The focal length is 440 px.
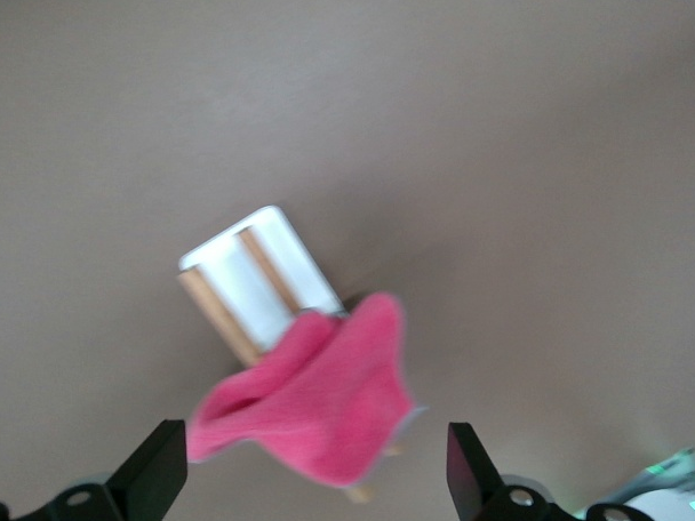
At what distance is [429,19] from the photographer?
418mm

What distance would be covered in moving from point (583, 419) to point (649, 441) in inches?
4.32

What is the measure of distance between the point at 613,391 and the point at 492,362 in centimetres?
17.4

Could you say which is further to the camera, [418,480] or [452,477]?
[418,480]

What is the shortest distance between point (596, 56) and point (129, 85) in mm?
456

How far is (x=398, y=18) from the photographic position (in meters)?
0.41

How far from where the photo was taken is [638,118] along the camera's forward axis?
18.74 inches

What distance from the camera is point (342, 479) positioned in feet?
1.14

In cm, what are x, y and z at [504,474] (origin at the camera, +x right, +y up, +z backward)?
(19.3, -26.3, -53.7)

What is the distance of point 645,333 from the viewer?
0.53 m

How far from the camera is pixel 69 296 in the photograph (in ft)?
1.34

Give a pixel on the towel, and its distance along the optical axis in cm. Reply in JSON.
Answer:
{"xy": [317, 401], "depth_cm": 32.3}

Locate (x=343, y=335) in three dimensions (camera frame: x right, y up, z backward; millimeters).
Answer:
(-3, -59, -347)

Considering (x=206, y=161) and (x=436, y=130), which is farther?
(x=436, y=130)

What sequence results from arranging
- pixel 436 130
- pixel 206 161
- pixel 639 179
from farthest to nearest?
1. pixel 639 179
2. pixel 436 130
3. pixel 206 161

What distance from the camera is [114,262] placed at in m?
0.41

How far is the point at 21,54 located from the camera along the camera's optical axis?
0.37 m

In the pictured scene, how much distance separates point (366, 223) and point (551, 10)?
28.0 cm
